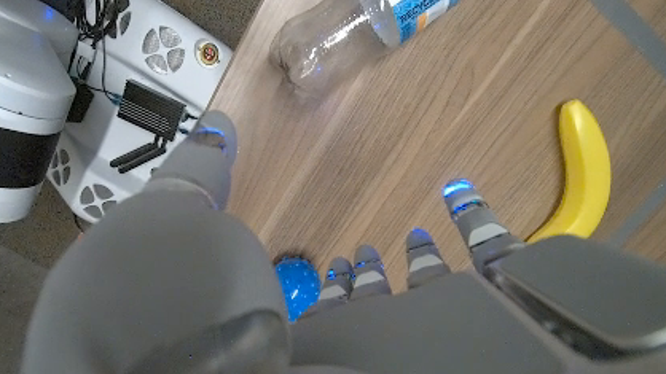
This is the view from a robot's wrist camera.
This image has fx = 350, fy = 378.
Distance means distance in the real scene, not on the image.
Judging from the image, how far is the spot at pixel column 634, row 85 from the spot at pixel column 346, row 139? 288 millimeters
Which has the larger distance to the camera, the spot at pixel column 395, row 13 or the spot at pixel column 609, row 206? the spot at pixel column 609, row 206
Given the spot at pixel column 634, row 85 and the spot at pixel column 222, row 107, return the one closer to the camera. the spot at pixel column 222, row 107
Does the spot at pixel column 252, row 45 or the spot at pixel column 3, row 198 sit farther from the camera? the spot at pixel column 3, row 198
